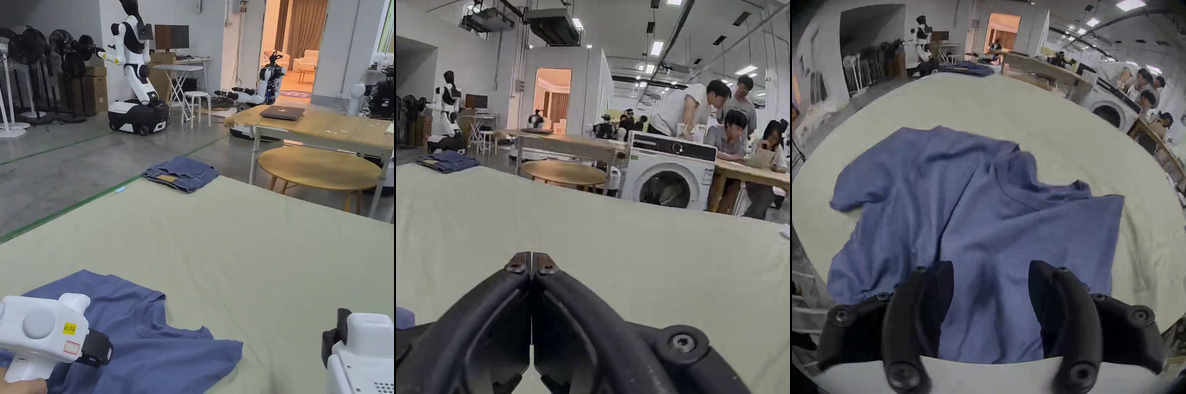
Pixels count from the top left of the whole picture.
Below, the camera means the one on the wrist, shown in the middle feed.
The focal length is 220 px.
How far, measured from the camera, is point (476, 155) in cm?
361.8

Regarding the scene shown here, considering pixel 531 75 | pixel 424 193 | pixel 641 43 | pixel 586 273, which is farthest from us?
pixel 641 43

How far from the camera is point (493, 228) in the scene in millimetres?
510

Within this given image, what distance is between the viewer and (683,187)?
141.2 centimetres

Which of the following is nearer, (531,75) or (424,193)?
(424,193)

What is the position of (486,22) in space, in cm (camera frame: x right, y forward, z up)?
(-243.8, 379.2, 442.5)

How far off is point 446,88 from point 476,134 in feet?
4.519

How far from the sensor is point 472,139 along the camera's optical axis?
13.046 ft

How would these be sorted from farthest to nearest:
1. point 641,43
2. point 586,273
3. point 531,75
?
point 641,43 > point 531,75 > point 586,273

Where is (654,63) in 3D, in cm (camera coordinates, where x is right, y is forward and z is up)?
(272.5, 739.0, 498.6)

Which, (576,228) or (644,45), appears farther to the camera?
(644,45)

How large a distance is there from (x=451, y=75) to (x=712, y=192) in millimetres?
3932

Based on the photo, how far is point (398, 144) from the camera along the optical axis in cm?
319.3

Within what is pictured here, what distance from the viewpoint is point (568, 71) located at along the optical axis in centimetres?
568.0

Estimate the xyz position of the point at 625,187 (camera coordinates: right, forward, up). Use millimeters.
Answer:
(211, 1429, 60)

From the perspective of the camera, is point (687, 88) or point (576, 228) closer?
point (576, 228)

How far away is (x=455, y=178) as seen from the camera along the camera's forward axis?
76.0cm

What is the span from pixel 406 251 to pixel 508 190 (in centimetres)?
48.6

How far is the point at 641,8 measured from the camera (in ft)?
18.041

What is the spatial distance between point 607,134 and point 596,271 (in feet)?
7.926

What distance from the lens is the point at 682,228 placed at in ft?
2.456

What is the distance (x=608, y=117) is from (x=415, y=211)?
8.499ft

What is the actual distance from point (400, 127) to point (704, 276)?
17.654 feet
